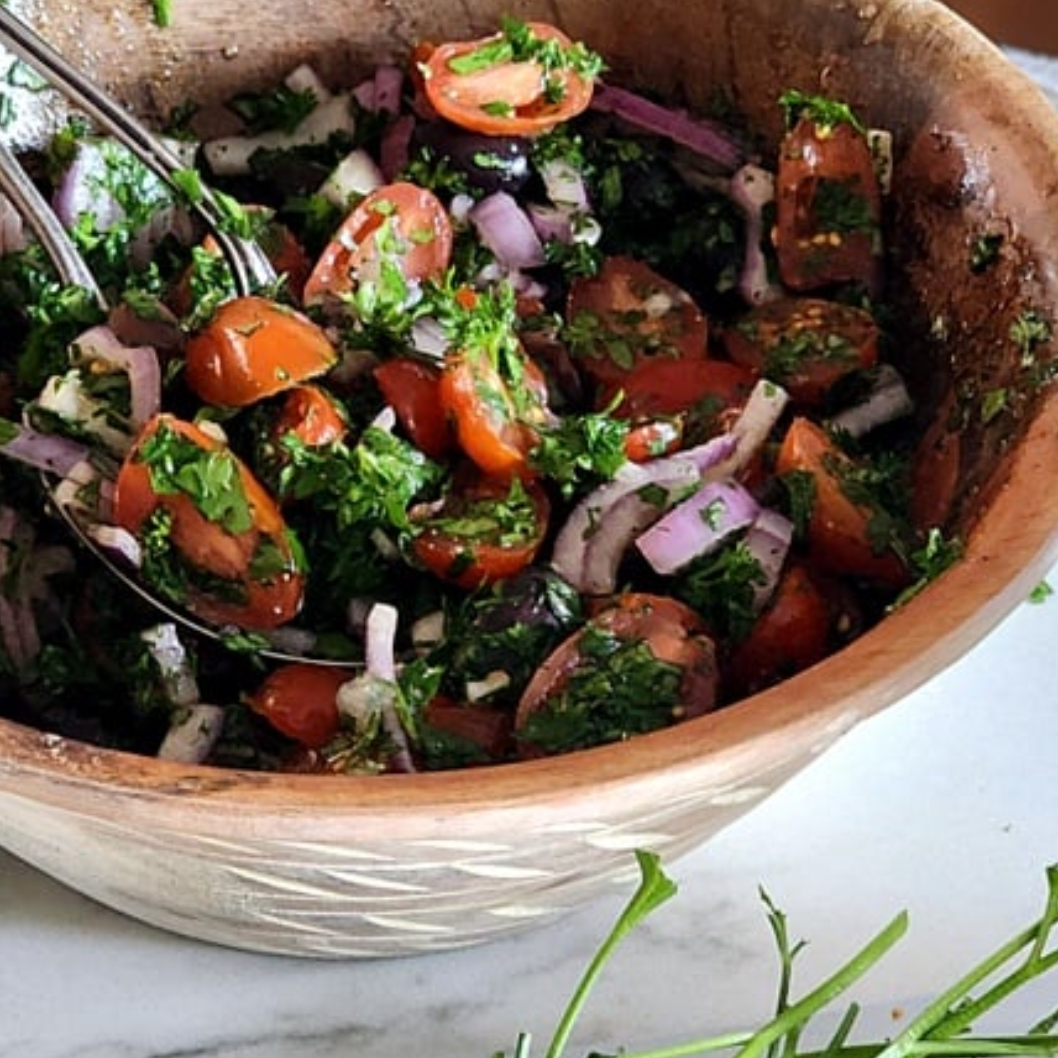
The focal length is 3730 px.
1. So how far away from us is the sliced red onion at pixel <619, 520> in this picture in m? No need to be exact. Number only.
0.68
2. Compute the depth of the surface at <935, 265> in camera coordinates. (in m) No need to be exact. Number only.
0.72
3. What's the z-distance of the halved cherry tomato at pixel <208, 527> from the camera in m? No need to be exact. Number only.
0.67
